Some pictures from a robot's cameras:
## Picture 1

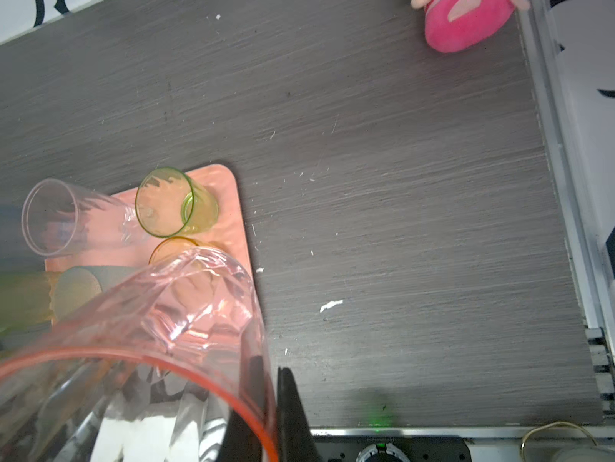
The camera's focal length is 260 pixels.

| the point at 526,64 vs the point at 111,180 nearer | The point at 526,64 |
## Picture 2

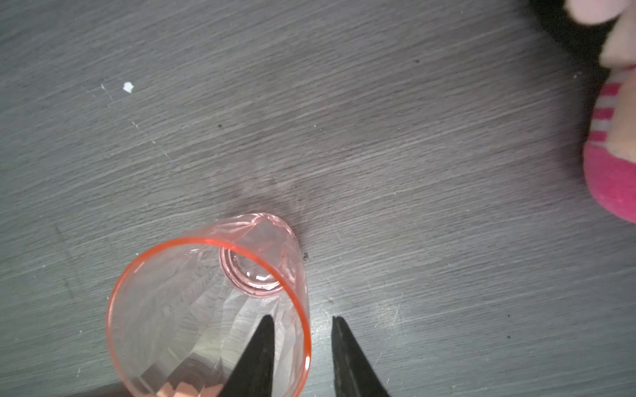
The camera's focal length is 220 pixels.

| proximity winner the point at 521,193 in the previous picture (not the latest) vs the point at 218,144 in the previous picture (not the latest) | The point at 521,193 in the previous picture (not the latest) |
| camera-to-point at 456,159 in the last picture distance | 15.8 centimetres |
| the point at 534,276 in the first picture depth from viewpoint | 33.9 centimetres |
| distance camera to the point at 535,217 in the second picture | 16.0 centimetres |
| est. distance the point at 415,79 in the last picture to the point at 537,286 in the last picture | 17.3 centimetres |
